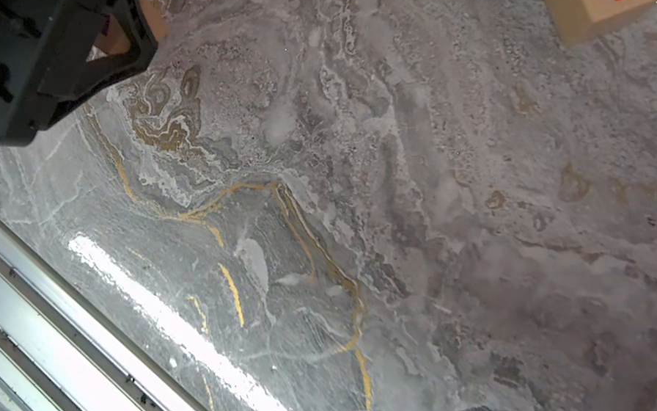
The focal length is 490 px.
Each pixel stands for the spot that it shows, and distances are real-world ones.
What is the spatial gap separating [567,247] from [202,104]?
0.625 ft

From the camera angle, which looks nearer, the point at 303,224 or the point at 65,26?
the point at 65,26

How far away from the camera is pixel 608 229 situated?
258mm

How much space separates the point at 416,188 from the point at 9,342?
0.791 feet

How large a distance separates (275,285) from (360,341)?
0.158 ft

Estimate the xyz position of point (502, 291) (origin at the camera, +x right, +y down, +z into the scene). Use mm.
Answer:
(78, 36, 257)

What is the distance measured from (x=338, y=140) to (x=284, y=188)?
0.120 feet

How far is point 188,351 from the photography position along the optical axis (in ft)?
0.842

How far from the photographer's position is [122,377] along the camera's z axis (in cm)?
25.9

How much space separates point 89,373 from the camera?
10.10 inches

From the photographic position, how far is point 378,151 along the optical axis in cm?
26.2

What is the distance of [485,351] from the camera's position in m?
0.255

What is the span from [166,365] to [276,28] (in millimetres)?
180

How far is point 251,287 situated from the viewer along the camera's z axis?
0.846ft

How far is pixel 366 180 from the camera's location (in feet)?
0.856

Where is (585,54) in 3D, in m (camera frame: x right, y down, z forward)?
(0.120, -0.069, 0.263)

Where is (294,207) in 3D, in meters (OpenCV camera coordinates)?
(-0.019, 0.000, 0.261)

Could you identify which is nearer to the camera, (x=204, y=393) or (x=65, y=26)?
(x=65, y=26)

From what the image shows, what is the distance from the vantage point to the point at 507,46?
0.866 ft

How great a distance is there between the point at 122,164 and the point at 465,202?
18.2 centimetres
